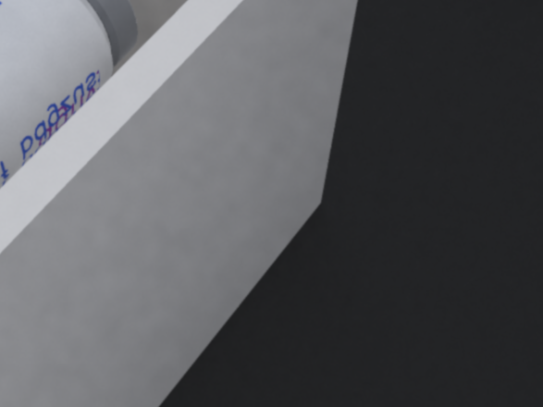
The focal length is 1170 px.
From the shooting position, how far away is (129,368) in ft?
1.457

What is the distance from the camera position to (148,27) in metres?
0.523

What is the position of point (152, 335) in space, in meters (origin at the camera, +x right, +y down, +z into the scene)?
(-0.045, 0.050, 0.447)

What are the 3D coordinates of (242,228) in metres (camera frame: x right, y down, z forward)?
(-0.012, 0.010, 0.476)

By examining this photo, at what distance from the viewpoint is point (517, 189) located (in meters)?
0.581

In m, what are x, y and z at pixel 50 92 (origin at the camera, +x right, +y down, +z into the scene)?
(-0.077, -0.039, 0.413)

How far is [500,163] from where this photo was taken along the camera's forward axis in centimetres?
58.9

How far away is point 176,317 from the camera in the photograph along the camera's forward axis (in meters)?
0.462

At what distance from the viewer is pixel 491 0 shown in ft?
2.120

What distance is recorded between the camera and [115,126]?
32.0cm

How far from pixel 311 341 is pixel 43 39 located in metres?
0.197

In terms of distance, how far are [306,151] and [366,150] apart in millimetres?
97

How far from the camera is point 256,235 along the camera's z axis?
19.70 inches

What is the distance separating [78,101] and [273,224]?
120mm

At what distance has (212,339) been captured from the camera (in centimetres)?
52.9
